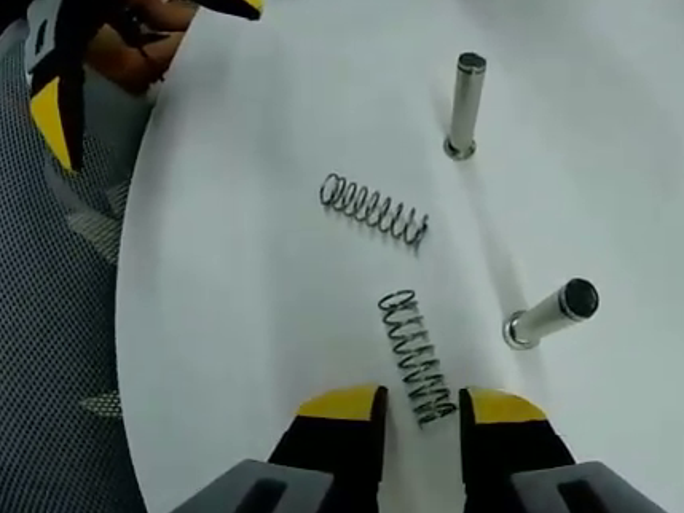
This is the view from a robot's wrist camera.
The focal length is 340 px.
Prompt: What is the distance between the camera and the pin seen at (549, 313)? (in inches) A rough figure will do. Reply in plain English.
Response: Looks like 3 inches.

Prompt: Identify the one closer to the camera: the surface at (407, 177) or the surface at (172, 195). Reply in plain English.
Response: The surface at (407, 177) sits closer.

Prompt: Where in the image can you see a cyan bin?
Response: There isn't a cyan bin in this view.

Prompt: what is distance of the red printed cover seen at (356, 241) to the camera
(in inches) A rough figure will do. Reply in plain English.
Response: I'd need a view that shows the red printed cover, and this one doesn't.

